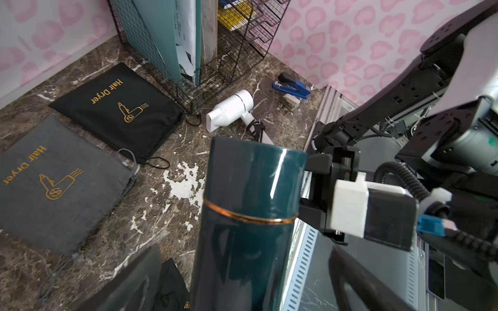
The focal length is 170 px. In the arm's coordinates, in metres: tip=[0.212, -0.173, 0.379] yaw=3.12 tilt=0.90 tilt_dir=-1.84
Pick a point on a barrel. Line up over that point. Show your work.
Barrel: at (248, 215)
Spot straight below the gripper: (243, 253)
Gap right in the image: about -0.002 m
Gap up in the image: about 0.017 m
Image right, in the arm's axes = (cos(yaw), sin(yaw)) = (cos(3.12), sin(3.12)) = (-1.000, 0.022)
Image up, in the arm's axes = (-sin(yaw), cos(yaw)) = (-0.022, -1.000)
Move = gap right * image right + gap up * image up = -0.002 * (-1.000, 0.022) + 0.017 * (-0.022, -1.000) = (0.002, -0.017) m
Target = tip + move = (0.212, -0.173) + (0.002, -0.017) = (0.214, -0.190) m
Distance to move = sqrt(0.002^2 + (-0.017)^2) = 0.017 m
Already lined up (within 0.02 m)? 0.017 < 0.02, so yes
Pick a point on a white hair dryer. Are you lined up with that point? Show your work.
White hair dryer: at (231, 110)
Spot straight below the gripper: (243, 253)
Gap right in the image: about 0.062 m, after correcting for the viewing angle (in raw pixels, the point is left of the landing spot)
Gap up in the image: about 0.312 m
Image right, in the arm's axes = (cos(yaw), sin(yaw)) = (cos(3.12), sin(3.12)) = (-1.000, 0.022)
Image up, in the arm's axes = (-sin(yaw), cos(yaw)) = (-0.022, -1.000)
Move = gap right * image right + gap up * image up = 0.062 * (-1.000, 0.022) + 0.312 * (-0.022, -1.000) = (-0.069, -0.311) m
Target = tip + move = (0.212, -0.173) + (-0.069, -0.311) = (0.143, -0.484) m
Distance to move = sqrt((-0.069)^2 + (-0.311)^2) = 0.319 m
Lined up (within 0.02 m)? 0.319 >= 0.02, so no
